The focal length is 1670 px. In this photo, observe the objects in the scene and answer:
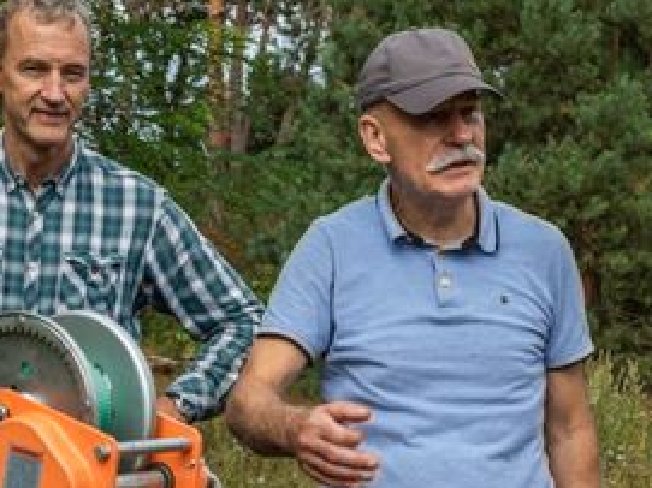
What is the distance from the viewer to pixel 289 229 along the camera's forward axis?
1494 centimetres

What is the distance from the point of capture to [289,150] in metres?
15.0

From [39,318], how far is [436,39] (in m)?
1.40

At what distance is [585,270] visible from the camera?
15326 millimetres

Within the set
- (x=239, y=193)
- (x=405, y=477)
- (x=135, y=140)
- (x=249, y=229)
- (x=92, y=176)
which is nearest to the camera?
(x=405, y=477)

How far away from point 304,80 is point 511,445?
1487 centimetres

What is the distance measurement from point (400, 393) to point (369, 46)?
486 inches

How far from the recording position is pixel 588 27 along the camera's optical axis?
588 inches

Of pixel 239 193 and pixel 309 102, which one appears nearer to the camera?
pixel 239 193

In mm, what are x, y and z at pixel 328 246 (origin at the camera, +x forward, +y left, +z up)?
(3557, -5, -5)

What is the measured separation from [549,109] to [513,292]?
12.1 m

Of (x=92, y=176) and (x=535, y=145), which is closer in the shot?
(x=92, y=176)

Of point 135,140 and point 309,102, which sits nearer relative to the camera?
point 135,140

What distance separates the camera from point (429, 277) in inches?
137

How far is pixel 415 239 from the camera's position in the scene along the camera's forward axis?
3.54 m

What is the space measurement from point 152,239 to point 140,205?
0.30 feet

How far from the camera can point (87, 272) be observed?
391 cm

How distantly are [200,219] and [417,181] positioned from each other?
25.2ft

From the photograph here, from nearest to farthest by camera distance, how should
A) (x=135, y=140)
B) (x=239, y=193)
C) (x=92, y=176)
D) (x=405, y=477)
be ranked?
(x=405, y=477) → (x=92, y=176) → (x=135, y=140) → (x=239, y=193)

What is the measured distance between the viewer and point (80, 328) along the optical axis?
2461 mm

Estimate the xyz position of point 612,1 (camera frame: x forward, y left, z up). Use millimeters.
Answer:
(15484, -2668, 2264)

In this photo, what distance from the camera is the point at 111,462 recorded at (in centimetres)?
222

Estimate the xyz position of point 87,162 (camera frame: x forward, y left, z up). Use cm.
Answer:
(406, 58, 20)
